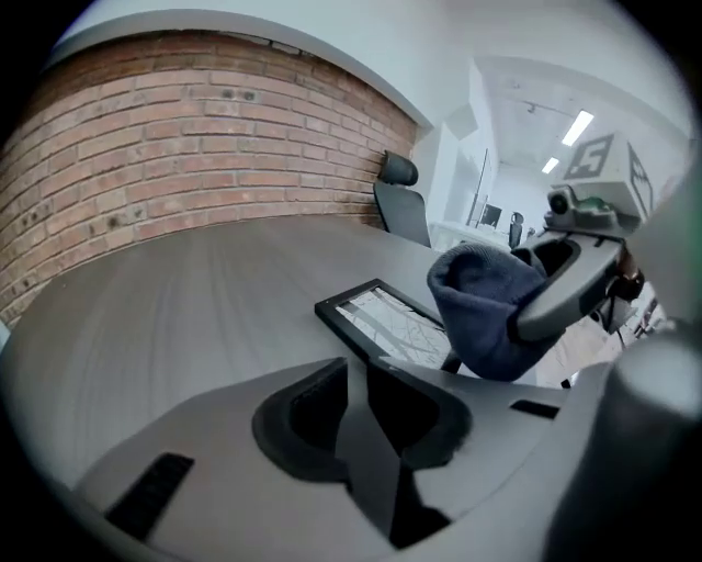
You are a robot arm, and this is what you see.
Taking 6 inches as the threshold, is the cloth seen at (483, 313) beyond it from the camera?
no

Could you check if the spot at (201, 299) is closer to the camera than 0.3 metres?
yes

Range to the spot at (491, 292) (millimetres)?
~77 millimetres

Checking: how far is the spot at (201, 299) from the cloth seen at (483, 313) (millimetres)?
~287 millimetres

